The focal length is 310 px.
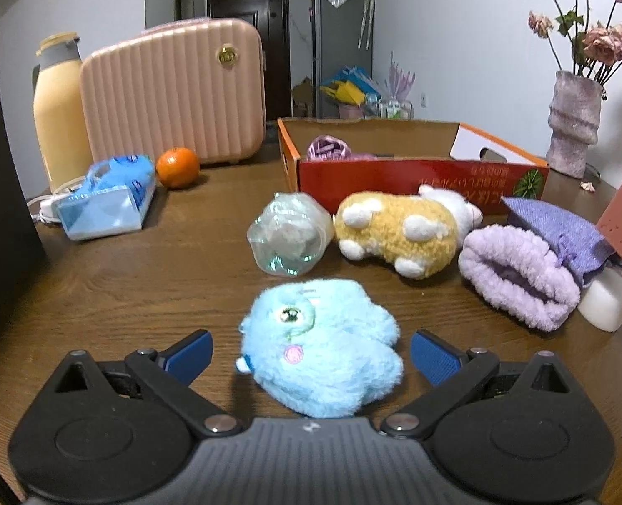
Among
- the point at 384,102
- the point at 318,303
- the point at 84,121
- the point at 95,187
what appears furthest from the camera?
the point at 384,102

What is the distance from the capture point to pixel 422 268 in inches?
8.53

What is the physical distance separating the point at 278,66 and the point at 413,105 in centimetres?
299.5

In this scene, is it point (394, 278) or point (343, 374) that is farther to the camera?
point (394, 278)

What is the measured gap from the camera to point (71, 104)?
37.1 cm

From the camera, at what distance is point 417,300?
0.22m

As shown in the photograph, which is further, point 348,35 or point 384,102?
point 348,35

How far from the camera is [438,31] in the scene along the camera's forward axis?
131.8cm

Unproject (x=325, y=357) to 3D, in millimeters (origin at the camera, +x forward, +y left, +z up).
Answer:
(138, -7, -48)

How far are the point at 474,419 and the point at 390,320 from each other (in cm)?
11.3

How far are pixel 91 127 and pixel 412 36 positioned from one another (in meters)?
2.07

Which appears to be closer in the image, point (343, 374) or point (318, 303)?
point (343, 374)

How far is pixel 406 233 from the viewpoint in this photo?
21.2cm

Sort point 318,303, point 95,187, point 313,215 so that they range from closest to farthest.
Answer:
point 318,303 → point 313,215 → point 95,187

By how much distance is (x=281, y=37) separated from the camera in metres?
3.73

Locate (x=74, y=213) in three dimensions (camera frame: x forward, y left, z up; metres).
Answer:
(0.274, 0.265, 0.044)

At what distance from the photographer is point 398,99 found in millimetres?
2069

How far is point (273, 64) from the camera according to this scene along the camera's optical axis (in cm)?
395.7

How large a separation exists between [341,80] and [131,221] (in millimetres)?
2707

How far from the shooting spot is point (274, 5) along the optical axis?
3.41m

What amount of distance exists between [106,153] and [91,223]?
0.671 ft

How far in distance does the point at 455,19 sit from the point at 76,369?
1798 millimetres

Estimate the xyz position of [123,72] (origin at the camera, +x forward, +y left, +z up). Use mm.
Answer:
(350, 284, 274)
